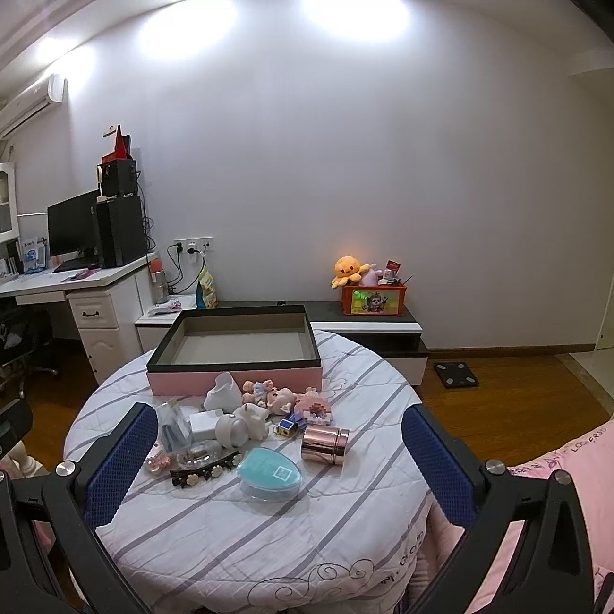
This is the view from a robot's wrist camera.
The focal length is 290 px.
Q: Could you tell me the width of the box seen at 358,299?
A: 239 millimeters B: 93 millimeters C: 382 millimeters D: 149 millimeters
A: D
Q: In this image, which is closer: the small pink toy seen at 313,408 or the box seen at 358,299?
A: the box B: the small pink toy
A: B
